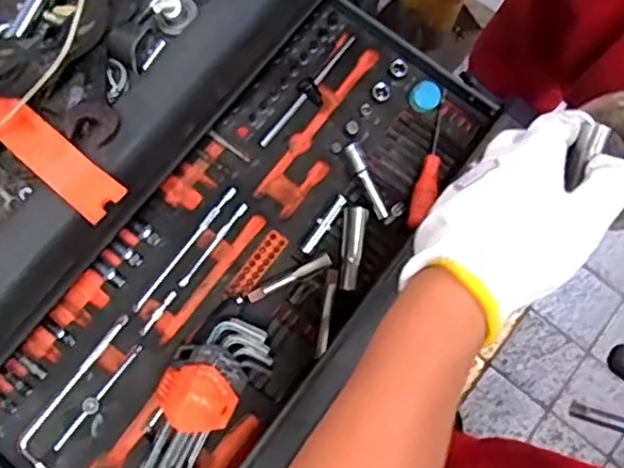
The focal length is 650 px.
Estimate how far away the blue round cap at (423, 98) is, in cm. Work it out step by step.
Edges: (425, 79), (425, 113)
Actual size ~ 3.3 cm
Size in pixels = 113 - 79 = 34 px
Depth = focal length * actual size / size in pixels = 650 * 3.3 / 34 = 63.1 cm
